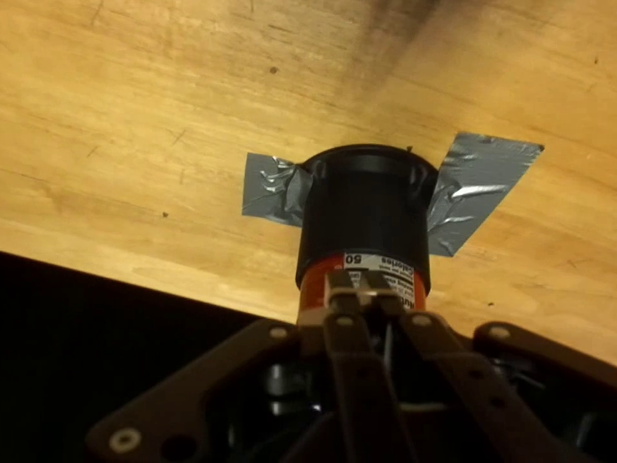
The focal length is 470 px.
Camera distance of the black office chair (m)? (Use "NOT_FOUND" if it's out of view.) NOT_FOUND
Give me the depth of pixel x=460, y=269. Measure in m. 0.403 m
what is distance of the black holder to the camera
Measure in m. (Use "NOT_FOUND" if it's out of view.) 0.282 m
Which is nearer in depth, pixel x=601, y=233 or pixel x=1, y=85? pixel x=1, y=85
